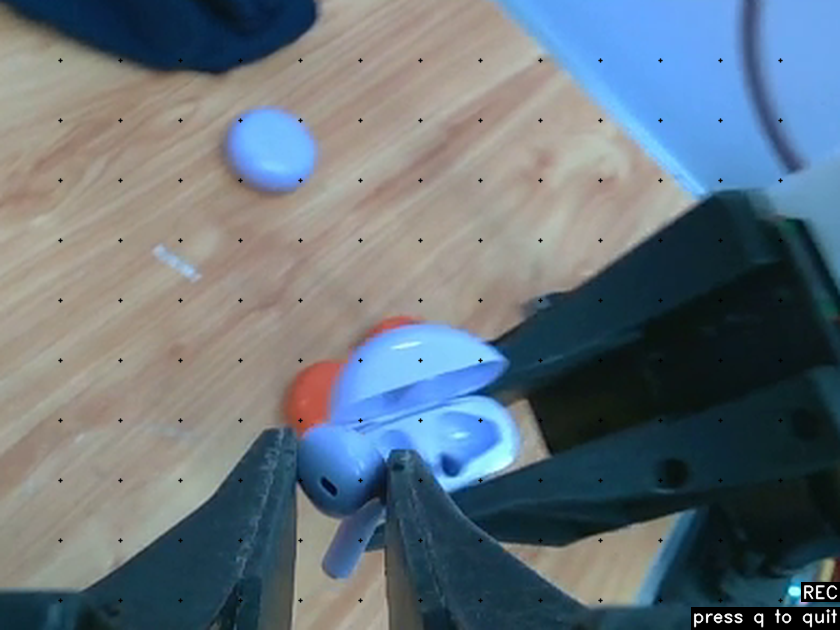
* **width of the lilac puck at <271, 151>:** 5.0 centimetres
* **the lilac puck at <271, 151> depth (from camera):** 45.1 centimetres
